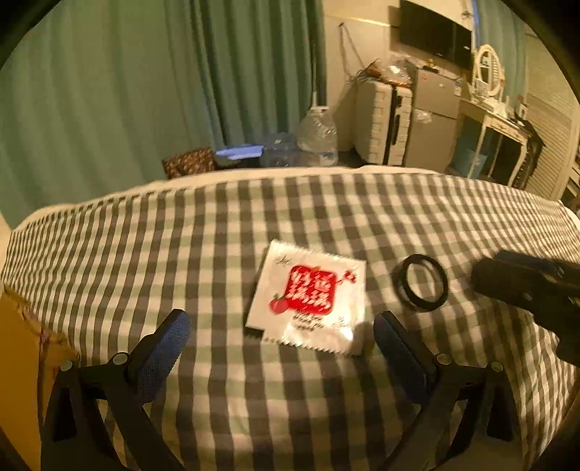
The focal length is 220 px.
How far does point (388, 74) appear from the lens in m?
0.927

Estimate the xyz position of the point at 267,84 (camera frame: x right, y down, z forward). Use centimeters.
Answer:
(-12.1, -117.8, 131.9)

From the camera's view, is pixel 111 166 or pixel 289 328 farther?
pixel 111 166

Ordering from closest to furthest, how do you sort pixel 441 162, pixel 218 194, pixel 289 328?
pixel 289 328 < pixel 218 194 < pixel 441 162

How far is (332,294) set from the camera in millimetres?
118

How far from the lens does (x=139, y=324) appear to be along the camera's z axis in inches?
4.20

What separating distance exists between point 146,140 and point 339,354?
109.4 centimetres

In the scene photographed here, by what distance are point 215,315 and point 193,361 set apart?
29mm

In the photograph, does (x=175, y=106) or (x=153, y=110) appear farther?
(x=175, y=106)

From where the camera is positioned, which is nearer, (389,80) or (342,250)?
(342,250)

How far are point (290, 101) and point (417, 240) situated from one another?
1.656 metres

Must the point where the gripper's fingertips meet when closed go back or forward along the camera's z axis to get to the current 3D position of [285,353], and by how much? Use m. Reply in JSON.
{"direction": "back", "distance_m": 0.032}

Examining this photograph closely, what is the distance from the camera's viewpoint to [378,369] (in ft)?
0.292

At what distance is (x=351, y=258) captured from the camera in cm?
13.2

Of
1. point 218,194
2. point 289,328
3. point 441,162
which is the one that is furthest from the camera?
point 441,162

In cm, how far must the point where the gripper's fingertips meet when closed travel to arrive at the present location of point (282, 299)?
1.4

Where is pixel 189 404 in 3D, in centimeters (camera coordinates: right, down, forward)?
(-4.6, 7.7, 8.0)

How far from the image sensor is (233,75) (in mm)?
1257

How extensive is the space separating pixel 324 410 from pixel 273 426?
24 millimetres

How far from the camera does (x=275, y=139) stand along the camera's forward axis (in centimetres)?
131.7

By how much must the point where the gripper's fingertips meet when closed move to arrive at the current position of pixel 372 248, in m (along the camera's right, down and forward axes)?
(0.057, -0.032, 0.005)

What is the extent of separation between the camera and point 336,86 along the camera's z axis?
1270 mm

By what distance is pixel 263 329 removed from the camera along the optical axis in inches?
4.22

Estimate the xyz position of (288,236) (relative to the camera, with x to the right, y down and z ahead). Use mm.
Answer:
(3, -5, 146)

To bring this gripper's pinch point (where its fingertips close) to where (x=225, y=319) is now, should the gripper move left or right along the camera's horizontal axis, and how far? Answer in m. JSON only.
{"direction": "left", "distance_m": 0.031}

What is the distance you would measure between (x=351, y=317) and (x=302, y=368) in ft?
0.119

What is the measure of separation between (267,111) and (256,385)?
176.5 centimetres
